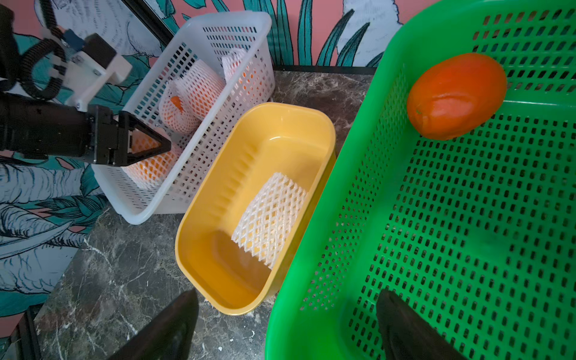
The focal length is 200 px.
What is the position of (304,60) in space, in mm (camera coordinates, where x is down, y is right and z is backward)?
(-237, 39, -410)

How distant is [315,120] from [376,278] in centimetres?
18.7

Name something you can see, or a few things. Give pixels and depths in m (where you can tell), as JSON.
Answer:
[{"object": "green basket", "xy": [467, 249], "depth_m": 0.195}, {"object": "yellow tub", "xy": [280, 124], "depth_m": 0.317}, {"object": "empty foam net", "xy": [271, 218]}, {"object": "bare orange", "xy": [456, 94], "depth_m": 0.186}]

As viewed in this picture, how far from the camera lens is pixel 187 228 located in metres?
0.288

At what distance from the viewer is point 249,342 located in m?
0.256

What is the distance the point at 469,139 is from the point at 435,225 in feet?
0.334

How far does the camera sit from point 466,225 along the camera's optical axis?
0.201 m

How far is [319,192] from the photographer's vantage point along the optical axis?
0.738 ft

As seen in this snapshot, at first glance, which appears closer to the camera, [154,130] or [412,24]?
[412,24]

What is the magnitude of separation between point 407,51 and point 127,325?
0.552m

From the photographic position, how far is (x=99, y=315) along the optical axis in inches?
15.22

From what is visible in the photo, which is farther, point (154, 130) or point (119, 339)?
point (119, 339)

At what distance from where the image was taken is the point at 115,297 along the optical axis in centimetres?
38.4

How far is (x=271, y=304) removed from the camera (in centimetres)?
26.1

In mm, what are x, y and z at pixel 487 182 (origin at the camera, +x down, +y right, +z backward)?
(-3, 207, -206)

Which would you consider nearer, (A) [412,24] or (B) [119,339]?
(A) [412,24]

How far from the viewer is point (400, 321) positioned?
75 millimetres

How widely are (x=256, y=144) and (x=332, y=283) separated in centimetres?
23.2
